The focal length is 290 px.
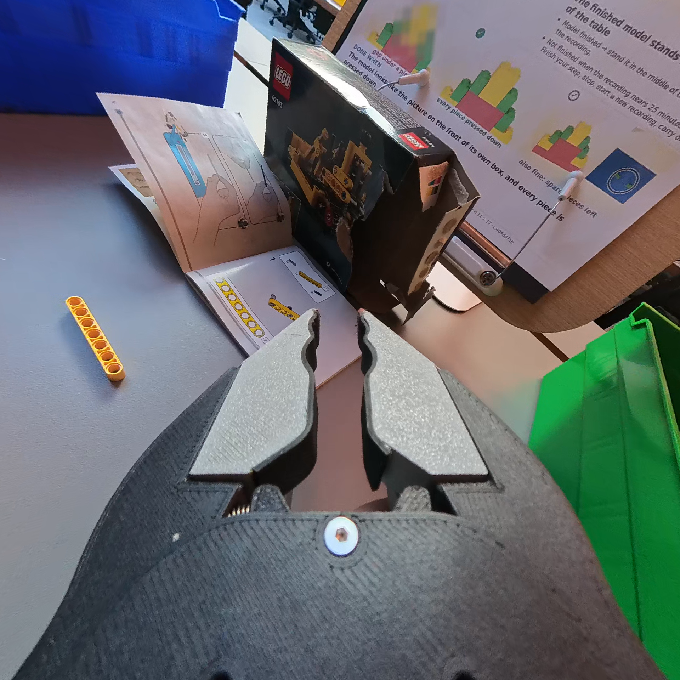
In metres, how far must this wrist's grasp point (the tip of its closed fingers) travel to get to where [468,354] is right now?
0.178

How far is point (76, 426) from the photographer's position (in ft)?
0.435

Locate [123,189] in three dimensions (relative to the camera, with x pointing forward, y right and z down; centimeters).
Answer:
(22.8, -17.3, -12.0)

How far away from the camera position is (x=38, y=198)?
0.194 meters

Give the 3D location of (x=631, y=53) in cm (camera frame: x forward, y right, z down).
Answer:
(18.9, 19.4, -19.0)

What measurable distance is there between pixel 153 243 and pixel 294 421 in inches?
8.08

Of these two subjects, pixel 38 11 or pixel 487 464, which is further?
pixel 38 11

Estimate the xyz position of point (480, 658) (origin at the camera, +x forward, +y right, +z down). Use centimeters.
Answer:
(3.8, 1.9, 4.2)

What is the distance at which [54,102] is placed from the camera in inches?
9.56

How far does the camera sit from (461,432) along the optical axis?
0.240ft

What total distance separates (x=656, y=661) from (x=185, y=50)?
1.623ft

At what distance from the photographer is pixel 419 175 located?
0.164 m

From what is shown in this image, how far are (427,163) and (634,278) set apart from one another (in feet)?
0.571

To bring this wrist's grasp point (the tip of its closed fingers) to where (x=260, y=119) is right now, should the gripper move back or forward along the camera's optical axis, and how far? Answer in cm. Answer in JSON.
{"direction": "forward", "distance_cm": 24.7}

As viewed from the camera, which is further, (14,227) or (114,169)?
(114,169)

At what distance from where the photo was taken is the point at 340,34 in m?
0.260

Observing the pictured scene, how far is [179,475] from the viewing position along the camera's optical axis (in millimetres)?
63

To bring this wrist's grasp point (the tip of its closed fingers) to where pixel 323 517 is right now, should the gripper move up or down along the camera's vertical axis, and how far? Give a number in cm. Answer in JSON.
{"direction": "down", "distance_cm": 4.7}

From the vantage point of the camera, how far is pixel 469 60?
0.225 meters

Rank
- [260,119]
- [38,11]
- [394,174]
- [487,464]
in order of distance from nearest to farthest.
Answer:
[487,464] < [394,174] < [38,11] < [260,119]

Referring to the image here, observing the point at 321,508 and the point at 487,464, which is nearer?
the point at 487,464

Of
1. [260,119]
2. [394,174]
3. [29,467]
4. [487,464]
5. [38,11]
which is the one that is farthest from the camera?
[260,119]

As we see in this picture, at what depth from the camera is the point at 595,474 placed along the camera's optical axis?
0.158 m

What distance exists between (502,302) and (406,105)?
18.9 cm

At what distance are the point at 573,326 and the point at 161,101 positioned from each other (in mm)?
344

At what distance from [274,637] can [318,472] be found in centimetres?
12.8

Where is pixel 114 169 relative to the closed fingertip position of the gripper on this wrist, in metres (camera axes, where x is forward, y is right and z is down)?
(0.068, -0.174, -0.118)
